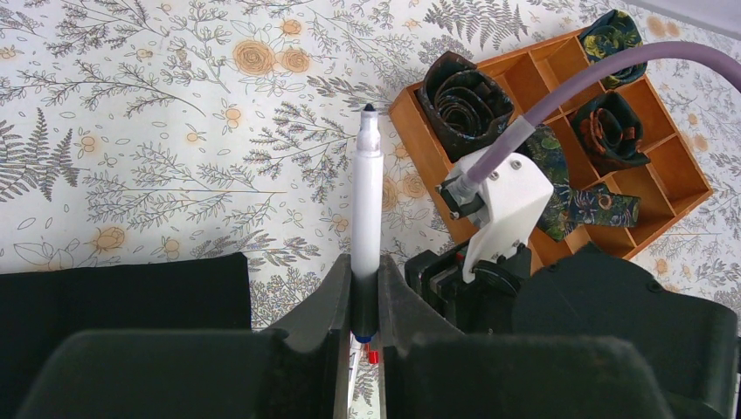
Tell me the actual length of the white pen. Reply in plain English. The maximum extent of the white pen is roughly 7.4 cm.
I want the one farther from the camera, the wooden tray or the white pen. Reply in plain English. Of the wooden tray and the white pen, the camera is farther from the wooden tray.
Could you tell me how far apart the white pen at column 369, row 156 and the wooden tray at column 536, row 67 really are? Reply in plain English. The distance of the white pen at column 369, row 156 from the wooden tray at column 536, row 67 is about 39.8 cm.
